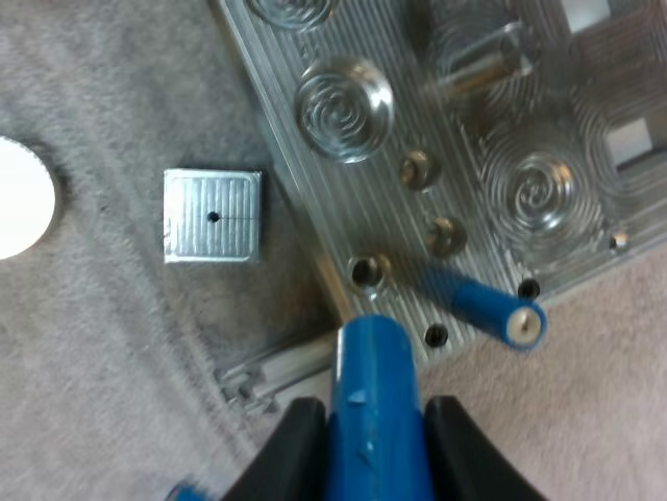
distance camera to the blue cylinder at (x=375, y=377): 4.3 inches
camera range to pixel (x=646, y=169): 11.2 inches
range to pixel (x=480, y=119): 10.4 inches
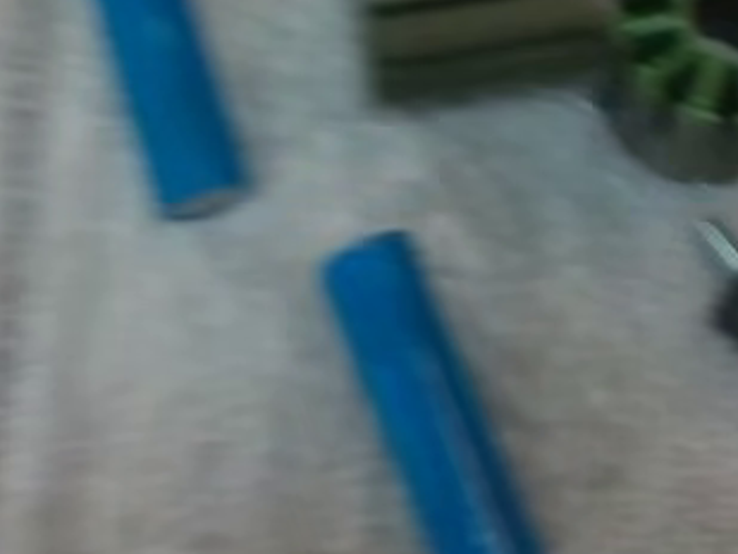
distance camera to pixel (x=180, y=84): 10.3 inches
camera range to pixel (x=653, y=440): 10.0 inches
range to pixel (x=41, y=29): 11.1 inches
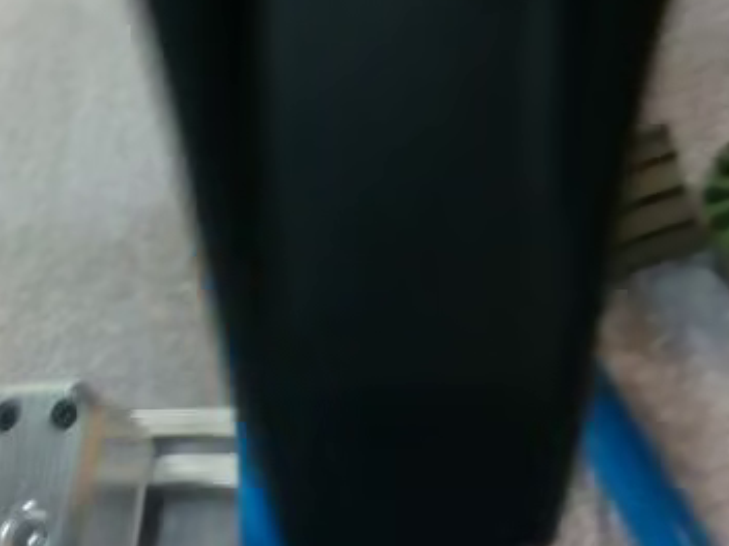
distance camera to pixel (x=307, y=464): 3.7 inches
camera range to pixel (x=485, y=505): 3.8 inches
range to pixel (x=141, y=141): 19.3 inches
